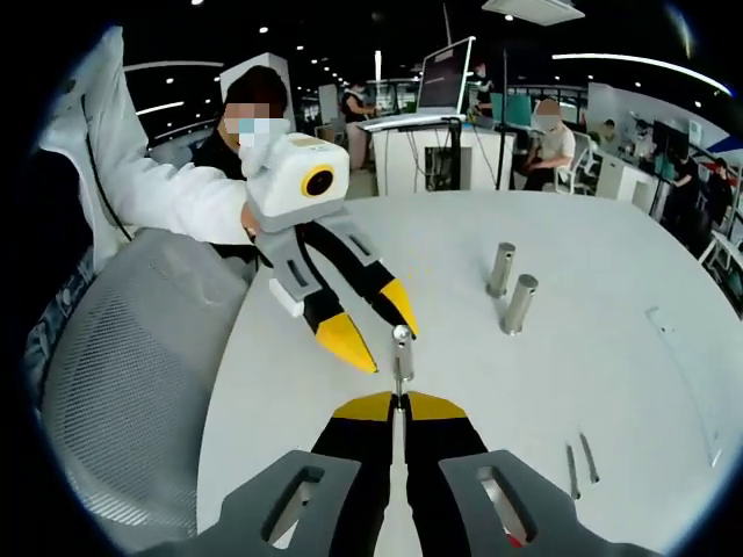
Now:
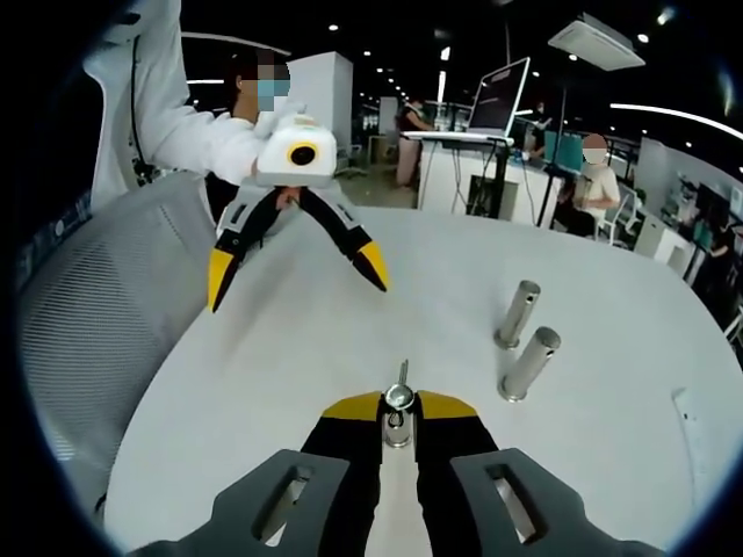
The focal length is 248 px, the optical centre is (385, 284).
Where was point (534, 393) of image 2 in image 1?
[528, 326]
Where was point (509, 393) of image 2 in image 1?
[509, 329]
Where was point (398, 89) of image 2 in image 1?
[335, 76]
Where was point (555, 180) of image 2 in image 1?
[507, 138]
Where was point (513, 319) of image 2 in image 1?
[499, 274]
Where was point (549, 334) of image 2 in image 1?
[529, 279]
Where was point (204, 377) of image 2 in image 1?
[263, 386]
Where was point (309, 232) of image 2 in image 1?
hidden
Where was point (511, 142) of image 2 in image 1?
[463, 117]
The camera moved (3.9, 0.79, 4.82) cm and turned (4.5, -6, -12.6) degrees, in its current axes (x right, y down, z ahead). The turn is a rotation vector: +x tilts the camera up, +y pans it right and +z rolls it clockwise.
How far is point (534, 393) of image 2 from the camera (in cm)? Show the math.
Same point in image 1: (528, 326)
Lens distortion: too large to triangulate
Estimated depth: about 16.0 cm
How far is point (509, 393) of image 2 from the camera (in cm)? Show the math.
Same point in image 1: (509, 329)
Lens distortion: too large to triangulate
Estimated depth: about 15.8 cm
